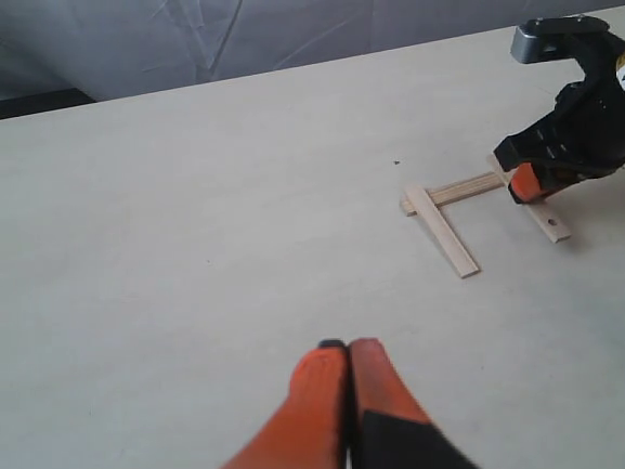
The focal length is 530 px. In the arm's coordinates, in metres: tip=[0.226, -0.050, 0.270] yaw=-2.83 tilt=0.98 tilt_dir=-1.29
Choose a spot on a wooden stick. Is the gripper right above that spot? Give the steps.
Wooden stick: pixel (458, 255)
Going straight down, the gripper lands: below the image
Offset right in the image ≈ 0.120 m
Offset up in the image ≈ 0.231 m
Image right, in the arm's axes = (cos(yaw), sin(yaw)) = (cos(-2.83), sin(-2.83)) = (-0.952, -0.307)
Image up, in the arm's axes = (-sin(yaw), cos(yaw)) = (0.307, -0.952)
Move = offset right × image right + offset up × image up = 0.120 × (-0.952, -0.307) + 0.231 × (0.307, -0.952) = (-0.043, -0.257) m
New position = tip + move = (0.226, -0.050) + (-0.043, -0.257) = (0.183, -0.307) m
Length of the move = √((-0.043)² + (-0.257)²) = 0.261 m
Lined up (within 0.02 m)? 0.261 ≥ 0.02, so no
